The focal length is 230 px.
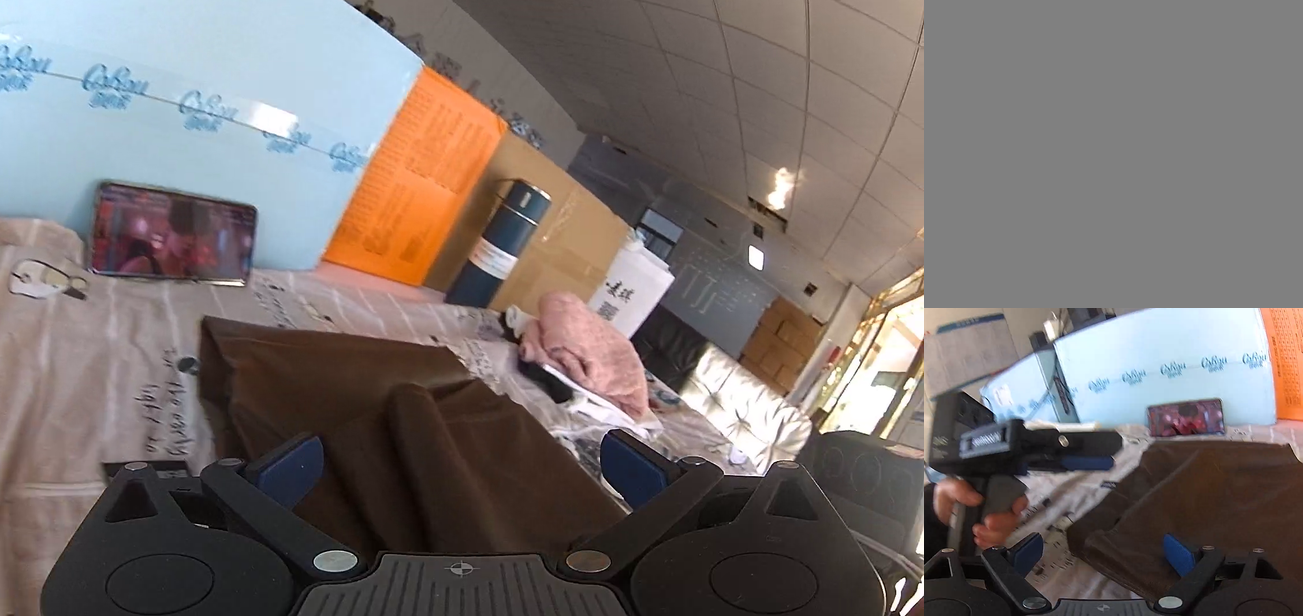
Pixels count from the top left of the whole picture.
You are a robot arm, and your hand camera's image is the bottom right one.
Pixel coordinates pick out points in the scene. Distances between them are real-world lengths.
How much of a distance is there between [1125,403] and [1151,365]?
108 mm

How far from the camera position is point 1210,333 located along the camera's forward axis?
37.0cm

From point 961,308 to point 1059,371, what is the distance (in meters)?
3.042

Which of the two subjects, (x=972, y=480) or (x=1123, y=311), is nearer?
(x=972, y=480)

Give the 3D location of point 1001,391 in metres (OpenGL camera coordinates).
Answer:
(-0.410, 0.269, -0.748)

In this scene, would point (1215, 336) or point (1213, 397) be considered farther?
point (1213, 397)

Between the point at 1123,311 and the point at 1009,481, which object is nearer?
the point at 1009,481

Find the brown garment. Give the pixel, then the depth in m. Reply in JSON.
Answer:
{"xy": [1233, 497], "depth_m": 0.222}

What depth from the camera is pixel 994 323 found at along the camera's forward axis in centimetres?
250.7

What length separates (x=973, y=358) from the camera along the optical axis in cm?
238.4

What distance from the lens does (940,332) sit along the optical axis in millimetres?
1921

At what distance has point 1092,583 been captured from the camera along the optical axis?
0.181 meters

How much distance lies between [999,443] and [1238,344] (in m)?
0.453

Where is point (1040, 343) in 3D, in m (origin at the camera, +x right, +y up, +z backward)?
(-0.238, 0.406, -0.674)

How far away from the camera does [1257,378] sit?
376 mm

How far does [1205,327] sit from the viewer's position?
0.368m

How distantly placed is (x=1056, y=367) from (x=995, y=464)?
516 millimetres

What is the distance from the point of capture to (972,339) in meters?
2.315
